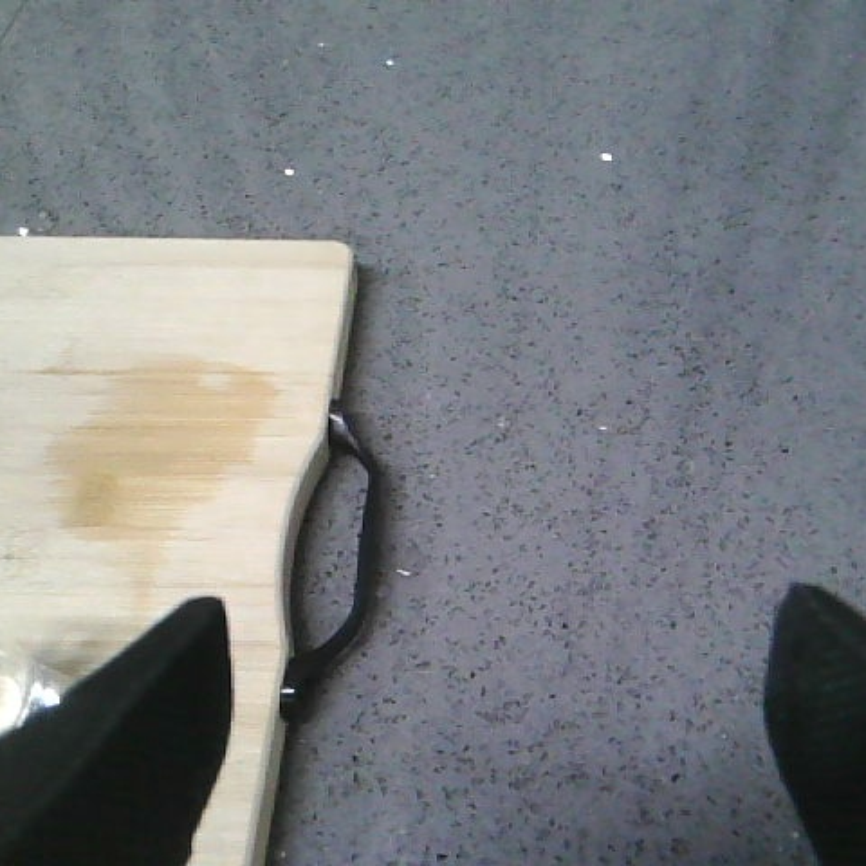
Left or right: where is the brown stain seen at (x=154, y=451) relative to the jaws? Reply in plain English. Looks like left.
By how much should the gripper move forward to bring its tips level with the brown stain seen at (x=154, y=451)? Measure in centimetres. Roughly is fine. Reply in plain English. Looks like 19 centimetres.
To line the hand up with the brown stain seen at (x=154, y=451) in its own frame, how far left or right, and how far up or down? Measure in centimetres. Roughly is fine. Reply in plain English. The gripper should go 12 centimetres to the left and 5 centimetres down.
